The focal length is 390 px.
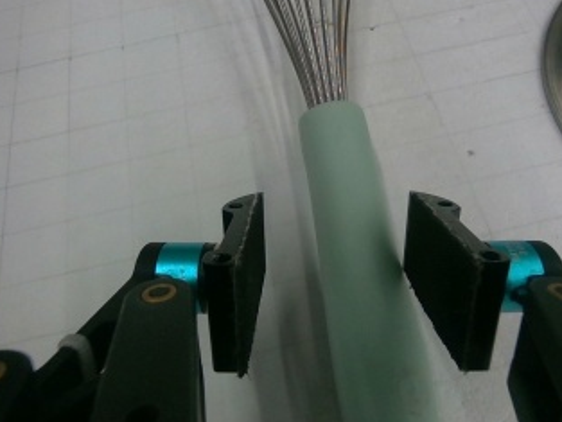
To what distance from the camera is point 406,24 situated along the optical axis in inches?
6.40

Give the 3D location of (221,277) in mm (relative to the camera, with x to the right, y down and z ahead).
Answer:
(-11, 12, 71)

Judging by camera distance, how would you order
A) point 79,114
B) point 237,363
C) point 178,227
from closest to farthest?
point 237,363
point 178,227
point 79,114

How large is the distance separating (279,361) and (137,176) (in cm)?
8.4

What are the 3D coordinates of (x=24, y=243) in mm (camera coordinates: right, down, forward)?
(-92, 12, 142)

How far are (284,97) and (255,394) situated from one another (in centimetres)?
10.7

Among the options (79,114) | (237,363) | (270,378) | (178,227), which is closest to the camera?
(237,363)

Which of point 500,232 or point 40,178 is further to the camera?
point 40,178

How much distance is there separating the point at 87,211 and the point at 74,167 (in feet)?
0.07

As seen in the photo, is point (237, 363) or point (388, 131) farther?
point (388, 131)

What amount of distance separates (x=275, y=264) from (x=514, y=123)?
0.335ft

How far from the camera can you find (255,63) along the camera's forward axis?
0.16 meters

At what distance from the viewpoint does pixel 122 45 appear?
17.3 cm

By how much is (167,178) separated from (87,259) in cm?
3.9

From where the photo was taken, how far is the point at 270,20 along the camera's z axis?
0.560ft

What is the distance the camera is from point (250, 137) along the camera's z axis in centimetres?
14.9

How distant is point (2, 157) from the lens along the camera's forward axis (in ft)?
0.52

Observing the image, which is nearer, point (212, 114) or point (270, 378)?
point (270, 378)

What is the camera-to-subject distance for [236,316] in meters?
0.07

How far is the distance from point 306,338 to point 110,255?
7.3cm

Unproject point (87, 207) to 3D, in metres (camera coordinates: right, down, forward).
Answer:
(-0.071, -0.001, 0.145)

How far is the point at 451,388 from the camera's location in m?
0.11

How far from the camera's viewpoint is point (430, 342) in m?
0.10
